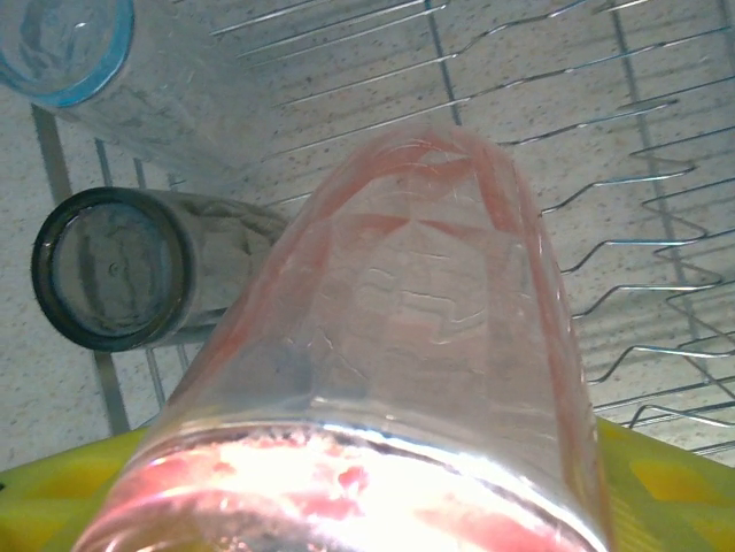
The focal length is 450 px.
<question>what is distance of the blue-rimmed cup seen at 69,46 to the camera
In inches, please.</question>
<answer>6.3 inches</answer>
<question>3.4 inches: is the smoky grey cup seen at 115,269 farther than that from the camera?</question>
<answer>yes</answer>
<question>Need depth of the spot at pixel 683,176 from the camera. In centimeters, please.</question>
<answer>29.4 centimeters</answer>
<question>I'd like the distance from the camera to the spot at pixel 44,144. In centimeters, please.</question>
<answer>33.5 centimeters</answer>
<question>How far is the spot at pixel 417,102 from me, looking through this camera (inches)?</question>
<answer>12.2 inches</answer>
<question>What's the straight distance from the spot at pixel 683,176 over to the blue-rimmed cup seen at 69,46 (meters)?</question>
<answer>0.345 meters</answer>
